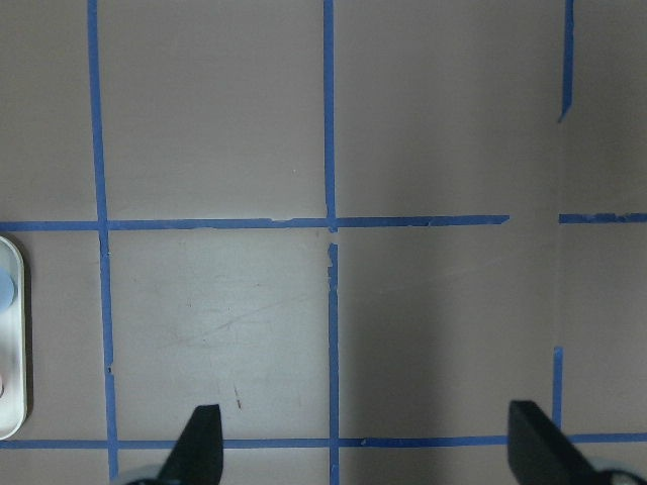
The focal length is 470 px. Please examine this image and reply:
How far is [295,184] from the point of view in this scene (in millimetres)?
484

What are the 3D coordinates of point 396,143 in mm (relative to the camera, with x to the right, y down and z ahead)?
(66, -100, 480)

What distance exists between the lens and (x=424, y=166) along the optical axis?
0.482m

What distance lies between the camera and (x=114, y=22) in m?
0.464

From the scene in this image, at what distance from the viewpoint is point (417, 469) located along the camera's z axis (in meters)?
0.515

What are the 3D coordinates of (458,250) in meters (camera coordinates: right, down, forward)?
(0.131, 0.008, 0.491)

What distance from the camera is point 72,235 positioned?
1.601 ft

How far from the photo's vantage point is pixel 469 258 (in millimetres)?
492

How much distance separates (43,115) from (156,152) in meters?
0.118

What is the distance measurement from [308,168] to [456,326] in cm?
22.7

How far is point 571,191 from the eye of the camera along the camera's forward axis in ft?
1.589

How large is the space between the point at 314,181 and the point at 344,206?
0.040m

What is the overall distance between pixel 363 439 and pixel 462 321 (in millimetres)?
166

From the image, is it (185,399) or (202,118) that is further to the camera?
(185,399)

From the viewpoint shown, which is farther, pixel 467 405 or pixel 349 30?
pixel 467 405

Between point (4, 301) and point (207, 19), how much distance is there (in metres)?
0.355

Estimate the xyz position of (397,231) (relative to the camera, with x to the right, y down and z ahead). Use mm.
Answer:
(68, -11, 489)

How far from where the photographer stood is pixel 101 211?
19.13 inches

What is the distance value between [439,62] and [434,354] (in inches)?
11.83

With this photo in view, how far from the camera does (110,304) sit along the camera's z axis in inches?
19.53

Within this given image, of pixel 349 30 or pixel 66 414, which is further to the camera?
pixel 66 414
